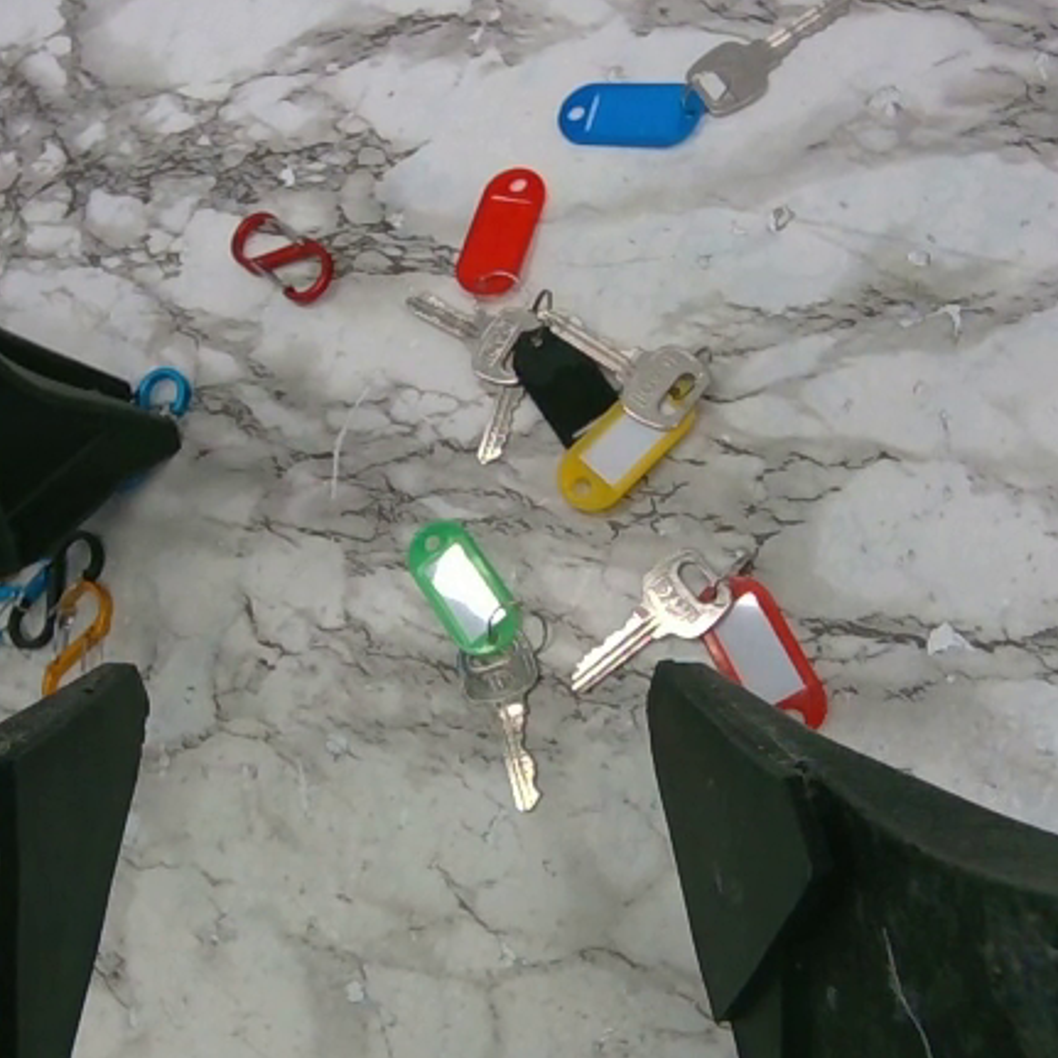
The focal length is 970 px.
On which side should I place a label so it sits over the red-tagged key seen at (754, 644), left or right?
right

If a crop box centered on the red clip seen at (300, 249) were slid until it was centered on the green tag seen at (479, 612), would it slide right or left?
right

If the red clip seen at (300, 249) were moved slightly leftward in the frame, would it get farther from the red-tagged key seen at (754, 644) in the image?
yes

